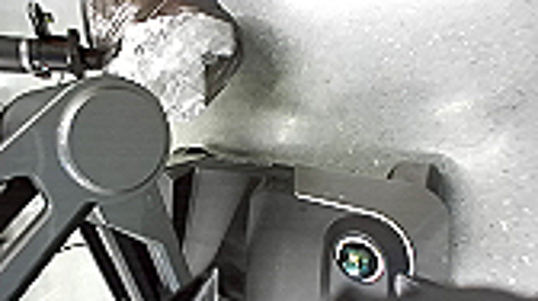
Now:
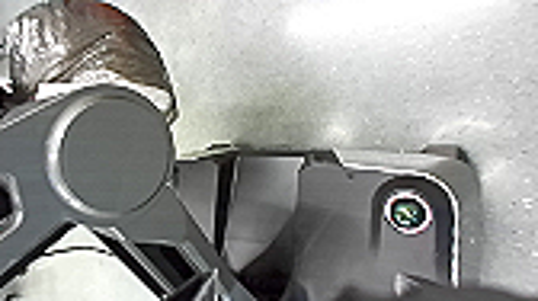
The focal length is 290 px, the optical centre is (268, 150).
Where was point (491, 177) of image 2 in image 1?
[468, 196]
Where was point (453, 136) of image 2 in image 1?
[429, 148]
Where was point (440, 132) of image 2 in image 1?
[415, 143]
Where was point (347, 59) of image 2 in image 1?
[319, 56]
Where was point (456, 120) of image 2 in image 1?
[433, 130]
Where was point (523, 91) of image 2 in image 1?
[507, 103]
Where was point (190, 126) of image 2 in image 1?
hidden
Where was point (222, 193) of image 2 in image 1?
[179, 210]
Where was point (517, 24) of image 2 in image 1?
[505, 23]
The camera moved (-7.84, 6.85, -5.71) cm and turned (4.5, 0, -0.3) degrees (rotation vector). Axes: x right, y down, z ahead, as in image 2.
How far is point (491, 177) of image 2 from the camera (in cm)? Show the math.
Same point in image 1: (468, 196)
Lens distortion: small
Corrected for the turn = (468, 196) rotated by (-4.5, 0, 0.3) degrees = (471, 221)
Parallax in y = 221 − 177 = 44 px
Pixels from centre = 221 − 150 = 71 px
Depth = (focal length × move down − pixels from centre × move ahead) ÷ parallax = (290 × 6.85 − 71 × (-5.71)) ÷ 44 = (1986.5 − (-405.41)) ÷ 44 = 2391.91 ÷ 44 = 54.4 cm
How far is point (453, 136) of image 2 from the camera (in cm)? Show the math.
Same point in image 1: (429, 148)
Lens distortion: small
Corrected for the turn = (429, 148) rotated by (-4.5, 0, 0.3) degrees = (429, 172)
Parallax in y = 172 − 136 = 36 px
Pixels from centre = 172 − 150 = 22 px
Depth = (focal length × move down − pixels from centre × move ahead) ÷ parallax = (290 × 6.85 − 22 × (-5.71)) ÷ 36 = (1986.5 − (-125.62)) ÷ 36 = 2112.12 ÷ 36 = 58.7 cm
